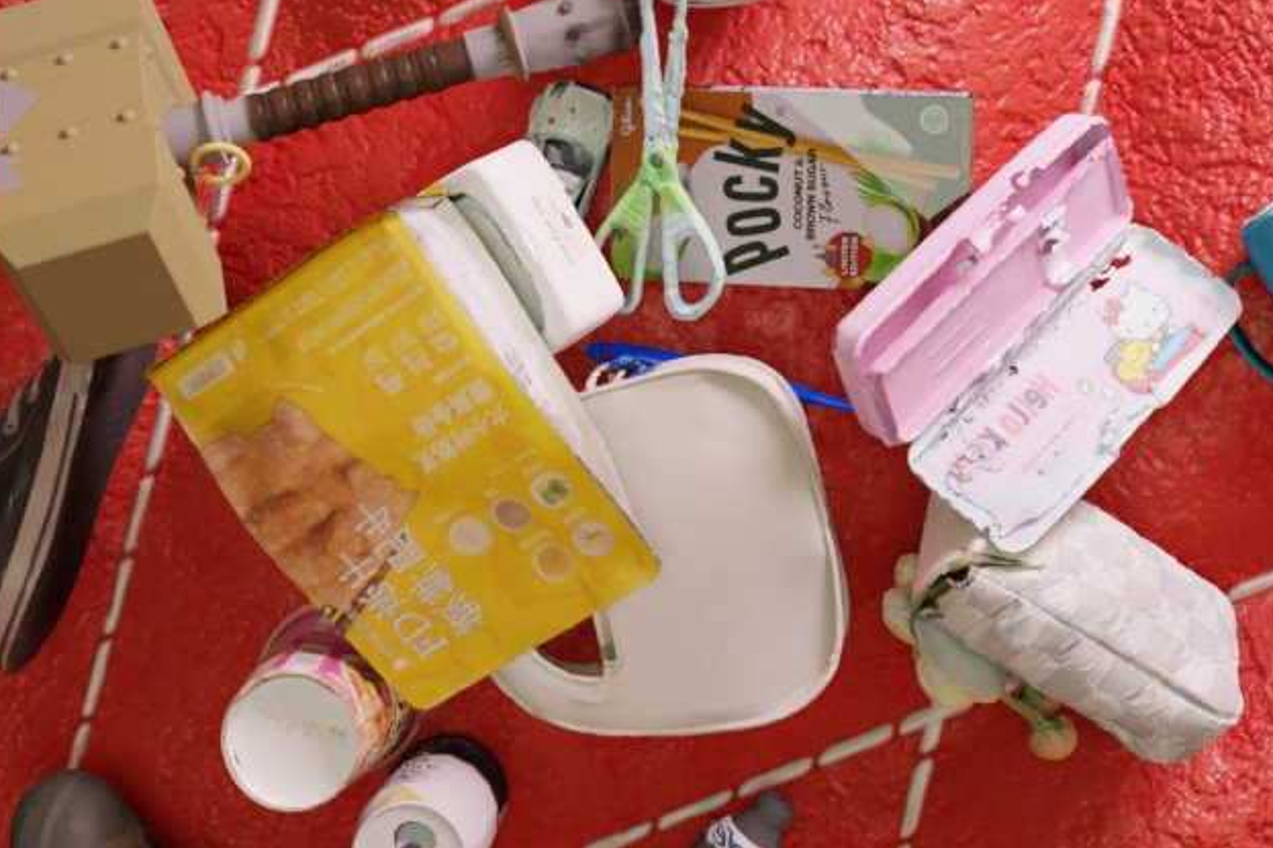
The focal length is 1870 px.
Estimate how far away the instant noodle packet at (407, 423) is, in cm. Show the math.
Edge pixels: (291, 270), (527, 652)
Physical size ≈ 22.2 cm
Size in the image = √((527 − 291)² + (652 − 270)²) = 449 px
Depth = focal length × physical size / size in the image = 1870 × 22.2 / 449 = 92.5 cm
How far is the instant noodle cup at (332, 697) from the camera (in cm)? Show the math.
Edge pixels: (234, 784), (366, 661)
Physical size ≈ 9.3 cm
Size in the image = √((366 − 234)² + (784 − 661)²) = 180 px
Depth = focal length × physical size / size in the image = 1870 × 9.3 / 180 = 96.6 cm
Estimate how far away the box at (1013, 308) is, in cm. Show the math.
Edge pixels: (859, 418), (1121, 164)
Physical size ≈ 18.3 cm
Size in the image = √((1121 − 859)² + (418 − 164)²) = 365 px
Depth = focal length × physical size / size in the image = 1870 × 18.3 / 365 = 93.8 cm
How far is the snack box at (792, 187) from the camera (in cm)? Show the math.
Edge pixels: (608, 171), (972, 180)
Physical size ≈ 19.0 cm
Size in the image = √((972 − 608)² + (180 − 171)²) = 364 px
Depth = focal length × physical size / size in the image = 1870 × 19.0 / 364 = 97.6 cm
